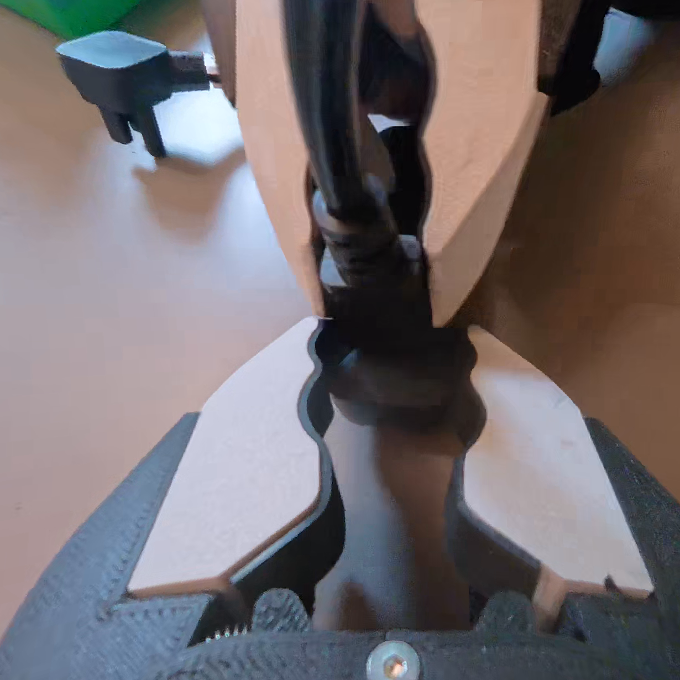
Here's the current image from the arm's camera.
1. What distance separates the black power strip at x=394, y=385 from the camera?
About 12.9 centimetres.
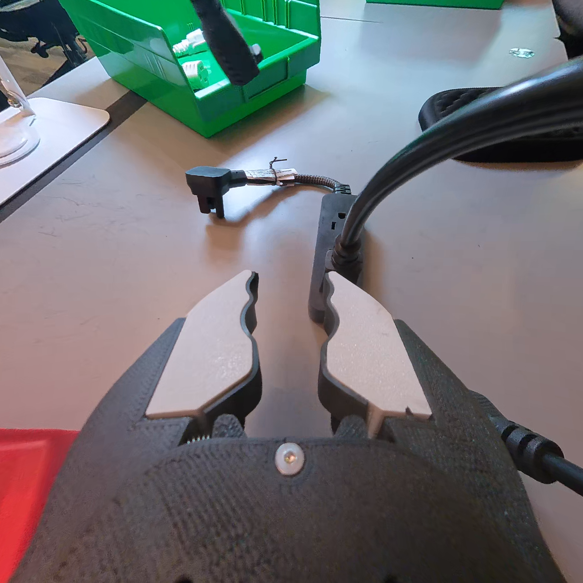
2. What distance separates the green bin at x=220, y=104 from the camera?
About 28.1 centimetres.
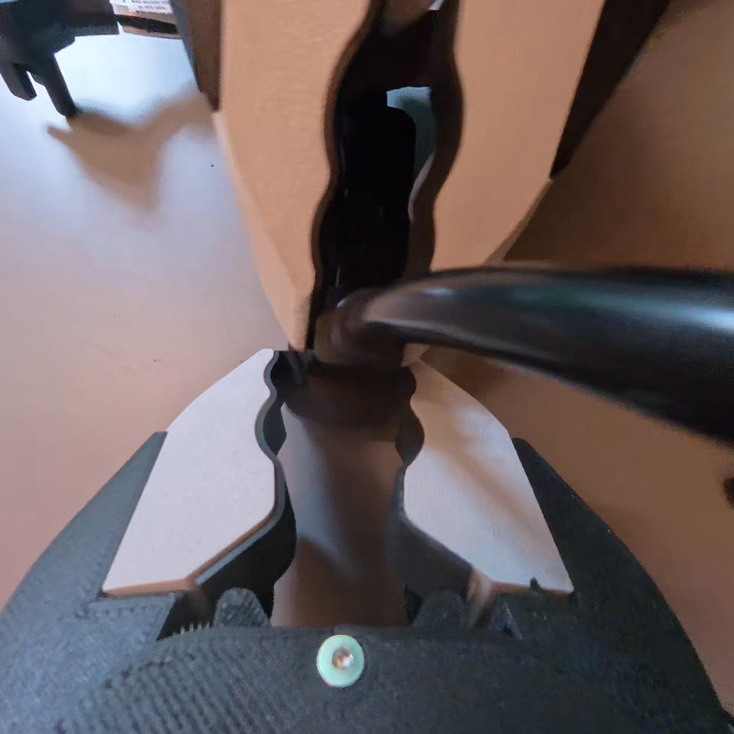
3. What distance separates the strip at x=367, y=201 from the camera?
About 14.6 centimetres.
